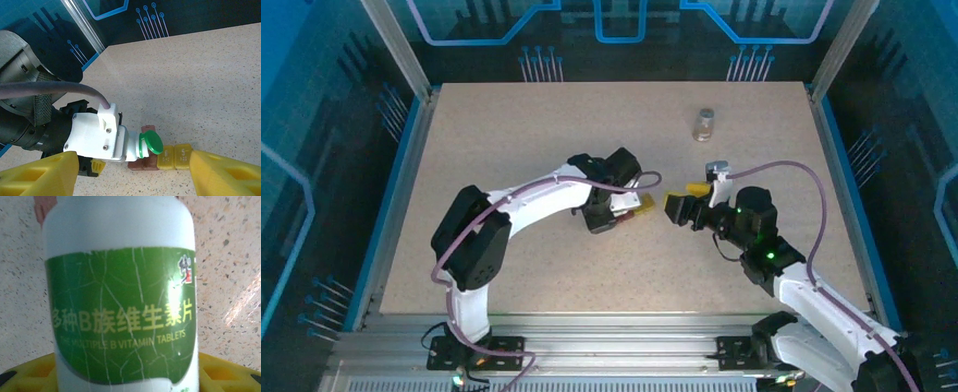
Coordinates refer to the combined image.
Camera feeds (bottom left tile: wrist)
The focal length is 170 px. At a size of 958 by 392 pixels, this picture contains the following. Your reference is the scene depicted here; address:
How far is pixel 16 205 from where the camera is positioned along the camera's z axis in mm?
139

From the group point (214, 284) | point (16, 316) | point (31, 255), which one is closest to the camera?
point (214, 284)

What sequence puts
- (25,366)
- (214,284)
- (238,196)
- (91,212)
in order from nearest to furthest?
1. (91,212)
2. (25,366)
3. (238,196)
4. (214,284)

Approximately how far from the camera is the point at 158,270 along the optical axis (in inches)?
1.77

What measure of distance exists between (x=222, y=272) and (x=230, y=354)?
2.85 inches

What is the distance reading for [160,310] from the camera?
4.6 centimetres

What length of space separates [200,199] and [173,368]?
10.3 centimetres

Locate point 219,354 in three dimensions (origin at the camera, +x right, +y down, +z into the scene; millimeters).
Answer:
(76, 51, 142)

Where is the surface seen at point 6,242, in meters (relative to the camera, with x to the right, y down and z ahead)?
(-0.118, -0.048, 0.156)

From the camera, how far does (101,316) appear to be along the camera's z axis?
1.68 inches

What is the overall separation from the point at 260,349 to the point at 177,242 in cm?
13.4

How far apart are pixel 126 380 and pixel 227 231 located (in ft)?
0.358

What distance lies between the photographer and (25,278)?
6.55 inches

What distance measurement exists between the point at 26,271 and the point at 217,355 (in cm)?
19.3

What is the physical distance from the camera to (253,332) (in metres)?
0.126

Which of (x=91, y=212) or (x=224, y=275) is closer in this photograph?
(x=91, y=212)

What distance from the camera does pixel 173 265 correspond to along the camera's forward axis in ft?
0.155

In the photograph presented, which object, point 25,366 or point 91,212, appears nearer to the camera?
point 91,212

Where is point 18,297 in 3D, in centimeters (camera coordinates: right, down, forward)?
(-12.2, 0.4, 18.0)

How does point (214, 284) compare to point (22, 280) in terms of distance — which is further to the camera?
point (22, 280)

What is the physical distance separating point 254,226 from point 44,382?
0.446 feet

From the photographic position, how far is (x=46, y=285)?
16.3 cm

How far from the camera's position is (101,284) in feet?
0.138
